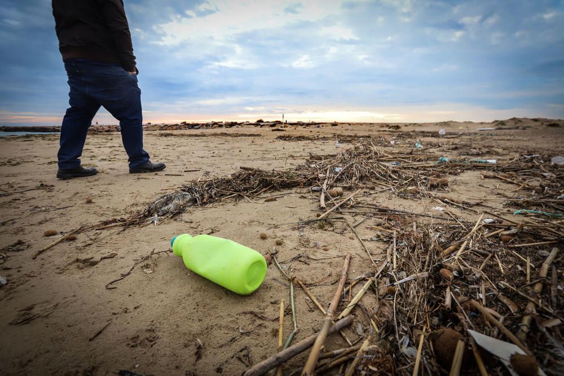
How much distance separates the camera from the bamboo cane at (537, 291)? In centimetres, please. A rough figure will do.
About 69 centimetres.
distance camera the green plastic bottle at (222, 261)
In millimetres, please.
About 787 millimetres.
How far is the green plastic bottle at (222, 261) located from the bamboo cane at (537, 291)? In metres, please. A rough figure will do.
About 0.75 metres.
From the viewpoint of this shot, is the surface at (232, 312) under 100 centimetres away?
Yes.
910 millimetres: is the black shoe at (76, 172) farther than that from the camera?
Yes.
